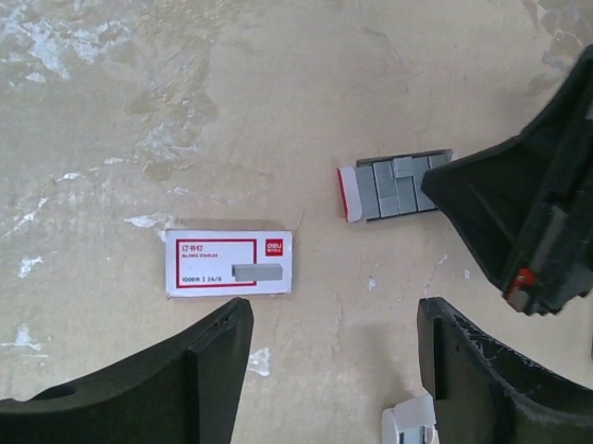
Of the two, point column 466, row 347 and point column 288, row 177, which is closest to the camera? Return JSON.
Answer: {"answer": "point column 466, row 347"}
quick q: point column 170, row 12 under 60 centimetres from the cam? Return JSON.
Answer: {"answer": true}
Where along the depth axis is point column 32, row 241, counting from the camera, in centimetres? Return JSON.
Answer: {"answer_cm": 26.0}
What's the camera's distance to point column 471, row 162, in centimetres? Return JSON.
Answer: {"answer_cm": 19.7}
Based on this photo, what's the distance between point column 312, row 219 and point column 288, row 177, in centimetres? Return JSON.
Answer: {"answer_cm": 3.0}
What's the depth to point column 312, row 219, in centimetres? Return JSON.
Answer: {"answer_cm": 28.6}
